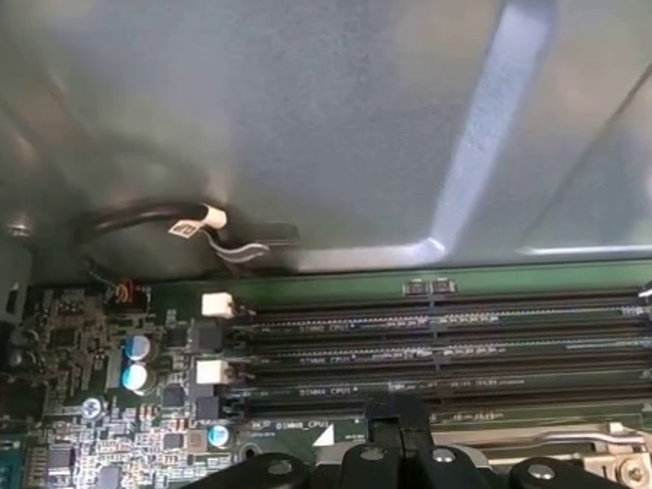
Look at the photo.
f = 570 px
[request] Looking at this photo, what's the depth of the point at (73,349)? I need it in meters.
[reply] Depth: 0.191 m.
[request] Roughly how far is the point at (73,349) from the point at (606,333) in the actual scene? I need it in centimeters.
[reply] 17.4 cm or so.
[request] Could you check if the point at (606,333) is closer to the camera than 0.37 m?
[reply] Yep.
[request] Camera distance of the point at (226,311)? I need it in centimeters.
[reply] The camera is 17.5 cm from the point at (226,311).
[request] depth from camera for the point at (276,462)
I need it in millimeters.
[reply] That's 111 mm.
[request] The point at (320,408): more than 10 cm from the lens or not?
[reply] Yep.
